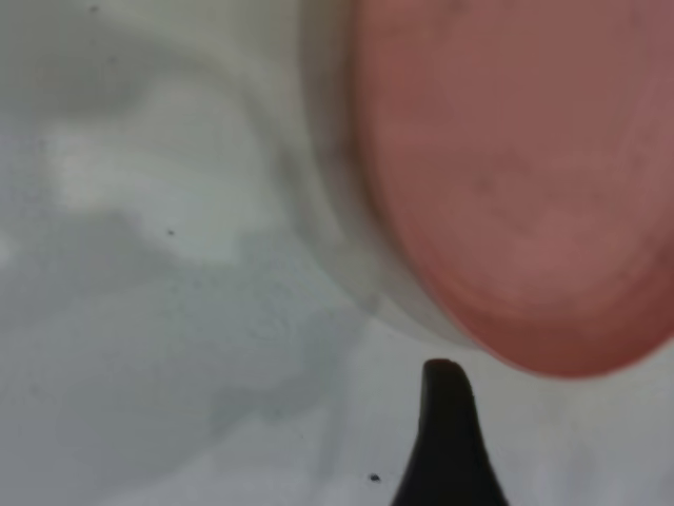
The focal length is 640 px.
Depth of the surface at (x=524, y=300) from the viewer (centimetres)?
~23.5 centimetres.

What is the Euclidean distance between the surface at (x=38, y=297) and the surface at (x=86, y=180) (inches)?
~1.2 inches.

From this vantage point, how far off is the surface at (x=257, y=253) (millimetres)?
~183 millimetres.

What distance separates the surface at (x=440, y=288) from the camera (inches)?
~8.4 inches.

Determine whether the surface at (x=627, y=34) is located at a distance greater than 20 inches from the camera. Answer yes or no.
No.

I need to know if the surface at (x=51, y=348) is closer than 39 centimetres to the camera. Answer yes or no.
Yes.

